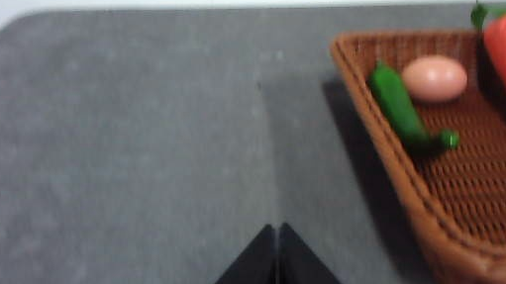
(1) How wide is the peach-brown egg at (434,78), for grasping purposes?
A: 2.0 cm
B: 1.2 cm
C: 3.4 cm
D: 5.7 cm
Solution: D
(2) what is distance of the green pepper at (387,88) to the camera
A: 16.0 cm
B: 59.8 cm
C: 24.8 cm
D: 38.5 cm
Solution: D
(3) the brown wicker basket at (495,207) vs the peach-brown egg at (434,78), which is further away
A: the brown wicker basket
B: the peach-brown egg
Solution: B
